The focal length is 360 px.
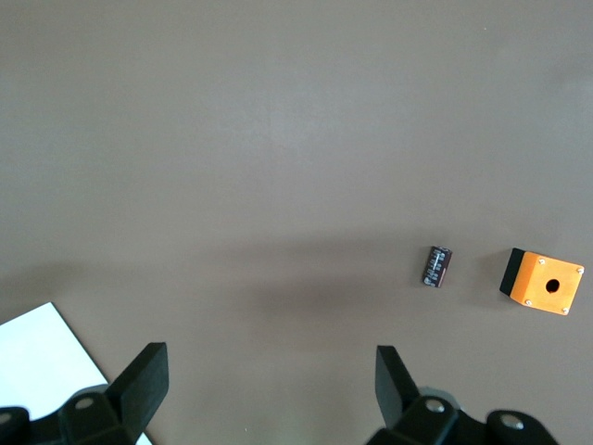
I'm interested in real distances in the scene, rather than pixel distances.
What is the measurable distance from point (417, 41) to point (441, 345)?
49.0cm

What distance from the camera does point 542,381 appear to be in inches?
24.19

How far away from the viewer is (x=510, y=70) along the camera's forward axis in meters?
0.539

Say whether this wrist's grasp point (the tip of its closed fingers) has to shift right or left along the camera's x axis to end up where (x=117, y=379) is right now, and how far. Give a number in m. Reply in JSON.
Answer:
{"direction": "left", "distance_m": 0.050}

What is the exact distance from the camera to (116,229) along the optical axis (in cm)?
58.2

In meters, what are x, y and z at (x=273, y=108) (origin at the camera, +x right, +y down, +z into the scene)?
(-0.039, -0.178, 0.551)

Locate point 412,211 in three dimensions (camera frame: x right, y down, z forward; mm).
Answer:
(182, -19, 573)

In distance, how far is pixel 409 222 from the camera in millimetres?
576

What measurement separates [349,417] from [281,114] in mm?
529

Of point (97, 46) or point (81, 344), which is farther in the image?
point (81, 344)

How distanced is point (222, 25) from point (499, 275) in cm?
59.0

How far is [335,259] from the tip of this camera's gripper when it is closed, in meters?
0.428

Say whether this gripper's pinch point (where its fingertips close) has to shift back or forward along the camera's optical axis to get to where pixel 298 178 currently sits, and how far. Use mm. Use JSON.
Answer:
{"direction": "forward", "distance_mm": 403}

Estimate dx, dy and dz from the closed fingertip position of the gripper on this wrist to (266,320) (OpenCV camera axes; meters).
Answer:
(-0.044, 0.102, 0.439)

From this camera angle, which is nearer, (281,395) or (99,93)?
(99,93)

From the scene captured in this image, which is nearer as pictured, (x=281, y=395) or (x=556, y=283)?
(x=556, y=283)

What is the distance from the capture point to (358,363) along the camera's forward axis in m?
0.613

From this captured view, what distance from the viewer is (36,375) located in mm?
516

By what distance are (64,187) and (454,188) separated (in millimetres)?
624

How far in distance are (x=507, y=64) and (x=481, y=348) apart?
45.9 cm

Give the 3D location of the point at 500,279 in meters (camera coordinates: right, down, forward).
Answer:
(0.334, 0.092, 0.589)

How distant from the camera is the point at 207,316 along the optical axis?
60.2 cm

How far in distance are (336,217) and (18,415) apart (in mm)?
493

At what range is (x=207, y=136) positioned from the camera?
0.558 m

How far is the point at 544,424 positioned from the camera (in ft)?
2.054
